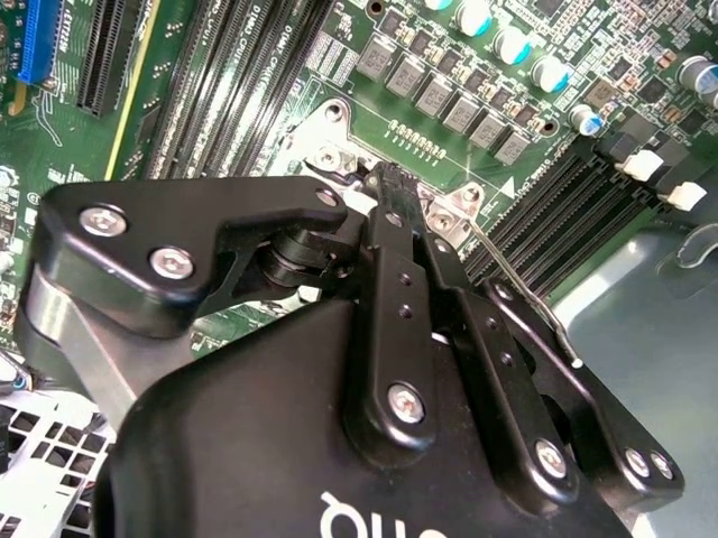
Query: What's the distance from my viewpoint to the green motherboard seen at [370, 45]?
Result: Its depth is about 0.128 m.
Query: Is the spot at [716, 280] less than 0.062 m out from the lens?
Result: Nope
